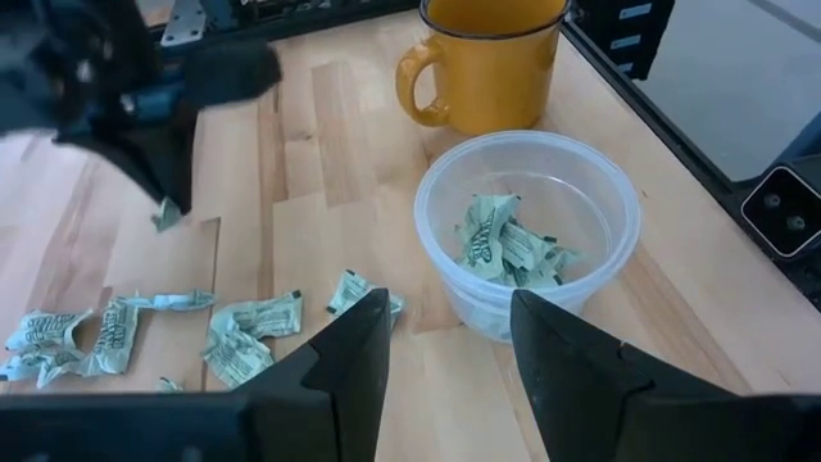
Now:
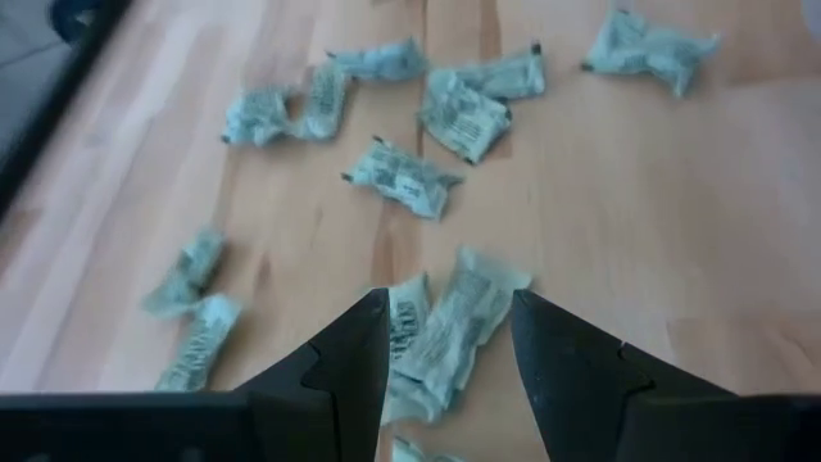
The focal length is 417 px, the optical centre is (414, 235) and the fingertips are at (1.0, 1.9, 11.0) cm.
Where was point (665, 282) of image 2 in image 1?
out of view
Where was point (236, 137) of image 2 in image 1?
[15, 376]
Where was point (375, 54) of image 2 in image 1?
[164, 301]
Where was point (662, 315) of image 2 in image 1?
out of view
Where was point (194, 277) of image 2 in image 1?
out of view
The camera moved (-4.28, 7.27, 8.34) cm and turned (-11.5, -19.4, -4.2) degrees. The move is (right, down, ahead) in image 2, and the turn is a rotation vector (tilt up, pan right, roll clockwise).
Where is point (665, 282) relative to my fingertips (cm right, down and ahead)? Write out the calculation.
Match in image 1: out of view, so can't triangulate
Estimated depth ≈ 14.2 cm
Right of the camera = (x − centre x) × depth ÷ focal length = (665 − 414) × 14.2 ÷ 417 = 8.5 cm
Down from the camera = (y − centre y) × depth ÷ focal length = (282 − 235) × 14.2 ÷ 417 = 1.6 cm
From the fingertips = (right, down, depth) − fingertips = (8.5, 1.6, 14.2) − (1.0, 1.9, 11.0) = (7.5, -0.3, 3.2) cm
If I closed now, would that point be between the fingertips? no
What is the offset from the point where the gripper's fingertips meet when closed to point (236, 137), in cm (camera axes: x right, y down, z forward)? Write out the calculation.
Match in image 1: (15, 376)
Lens distortion: small
With the camera's turn undone = (15, 376) rotated by (11.5, 19.4, 4.2) degrees = (230, 250)
Shift in y = 250 − 137 = 113 px
Pixels from centre = 250 − 235 = 15 px
Depth = (focal length × move down − pixels from centre × move ahead) ÷ shift = (417 × 7.27 − 15 × 8.34) ÷ 113 = (3031.59 − 125.1) ÷ 113 = 2906.49 ÷ 113 = 25.7 cm
Right of the camera = (x − centre x) × depth ÷ focal length = (236 − 414) × 25.7 ÷ 417 = -11.0 cm
Down from the camera = (y − centre y) × depth ÷ focal length = (137 − 235) × 25.7 ÷ 417 = -6.0 cm
From the fingertips = (right, down, depth) − fingertips = (-11.0, -6.0, 25.7) − (1.0, 1.9, 11.0) = (-12.0, -7.9, 14.7) cm
If I closed now, would that point be between the fingertips? no
